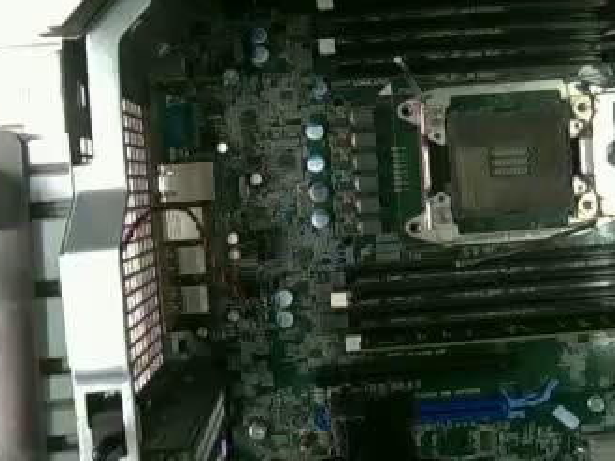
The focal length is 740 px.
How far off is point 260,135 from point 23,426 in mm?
190

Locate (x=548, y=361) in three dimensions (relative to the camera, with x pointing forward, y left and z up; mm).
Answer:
(357, -117, -64)

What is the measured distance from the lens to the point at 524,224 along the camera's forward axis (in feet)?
1.151

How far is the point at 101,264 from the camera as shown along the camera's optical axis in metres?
0.205

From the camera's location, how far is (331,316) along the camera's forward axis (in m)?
0.355

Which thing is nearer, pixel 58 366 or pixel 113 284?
pixel 113 284

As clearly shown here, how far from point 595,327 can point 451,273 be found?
0.071 m

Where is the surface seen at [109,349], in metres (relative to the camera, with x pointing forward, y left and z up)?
(0.207, 0.055, -0.033)

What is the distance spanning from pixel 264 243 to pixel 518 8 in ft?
0.541

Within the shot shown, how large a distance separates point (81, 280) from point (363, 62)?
0.191 m

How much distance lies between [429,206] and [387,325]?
0.060 metres

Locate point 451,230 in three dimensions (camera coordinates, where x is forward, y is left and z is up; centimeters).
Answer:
(35.1, -6.9, 0.0)

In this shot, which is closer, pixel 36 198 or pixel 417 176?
pixel 417 176

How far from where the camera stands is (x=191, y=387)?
31.6cm

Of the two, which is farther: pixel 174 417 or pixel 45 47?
pixel 45 47

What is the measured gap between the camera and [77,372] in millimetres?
207

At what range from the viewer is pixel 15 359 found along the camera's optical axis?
0.375 meters

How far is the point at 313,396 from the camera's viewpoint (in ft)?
1.178

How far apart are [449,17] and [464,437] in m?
0.203

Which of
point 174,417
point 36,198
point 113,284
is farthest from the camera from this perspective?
point 36,198

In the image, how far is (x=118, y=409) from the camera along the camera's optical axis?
20.9 cm

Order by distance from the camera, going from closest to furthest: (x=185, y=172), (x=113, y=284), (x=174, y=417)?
(x=113, y=284) < (x=174, y=417) < (x=185, y=172)

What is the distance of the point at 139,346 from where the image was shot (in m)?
0.264
